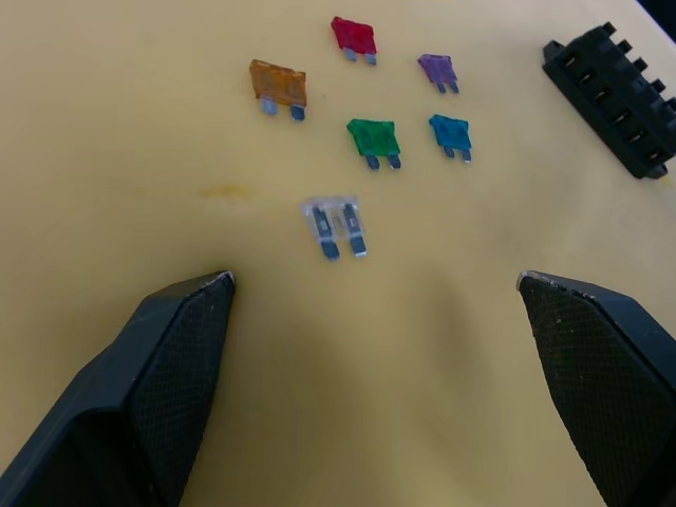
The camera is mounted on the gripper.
Prompt: What's the depth of the point at (327, 133) in this frame? Use mm. Leave out the unit.
Response: 135

Prompt: Report the point-to-point distance between the point at (322, 418) and the point at (342, 262). Use mm. Leave out the unit.
Response: 42

Prompt: whether the point at (342, 262) is farther from the viewer than the point at (383, 484)
Reply YES or NO.
Response: YES

Prompt: How far from the camera would you say the point at (413, 435) is? Use mm. Leave out the unit.
Response: 102

